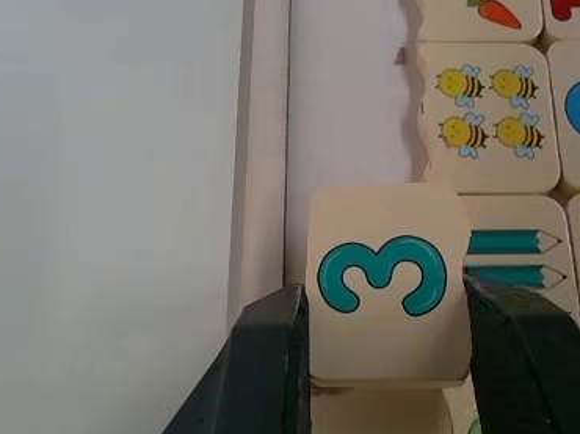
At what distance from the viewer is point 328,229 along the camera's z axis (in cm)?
10.3

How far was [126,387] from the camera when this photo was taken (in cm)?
12.0

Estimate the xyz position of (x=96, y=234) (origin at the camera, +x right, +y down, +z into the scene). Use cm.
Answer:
(-4.0, 0.4, 13.2)

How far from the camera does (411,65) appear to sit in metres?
0.14

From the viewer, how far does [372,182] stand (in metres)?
0.13

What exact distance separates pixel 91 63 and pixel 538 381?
12.1 centimetres

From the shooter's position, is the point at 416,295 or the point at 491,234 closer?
the point at 416,295

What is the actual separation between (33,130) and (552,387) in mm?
121

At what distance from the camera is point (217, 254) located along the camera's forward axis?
12.8cm

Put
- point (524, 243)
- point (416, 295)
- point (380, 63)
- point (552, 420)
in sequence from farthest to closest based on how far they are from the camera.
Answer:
point (380, 63), point (524, 243), point (416, 295), point (552, 420)

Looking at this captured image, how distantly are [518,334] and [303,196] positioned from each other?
0.06 metres

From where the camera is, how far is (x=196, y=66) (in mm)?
144

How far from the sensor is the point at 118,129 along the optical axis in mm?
140

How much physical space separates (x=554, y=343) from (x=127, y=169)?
9.6 cm

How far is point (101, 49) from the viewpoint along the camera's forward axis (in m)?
0.15

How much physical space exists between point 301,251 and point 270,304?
3.3cm

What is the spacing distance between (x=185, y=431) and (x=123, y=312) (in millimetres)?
61

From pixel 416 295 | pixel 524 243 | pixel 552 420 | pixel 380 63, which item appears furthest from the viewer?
pixel 380 63

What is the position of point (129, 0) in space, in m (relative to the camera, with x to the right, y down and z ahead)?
(-0.039, -0.052, 0.153)

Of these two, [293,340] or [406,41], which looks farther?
[406,41]

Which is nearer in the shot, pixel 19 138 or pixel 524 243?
pixel 524 243

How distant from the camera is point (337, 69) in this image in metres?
0.14

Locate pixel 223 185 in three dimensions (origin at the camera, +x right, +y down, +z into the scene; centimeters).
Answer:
(-1.4, -0.7, 13.3)
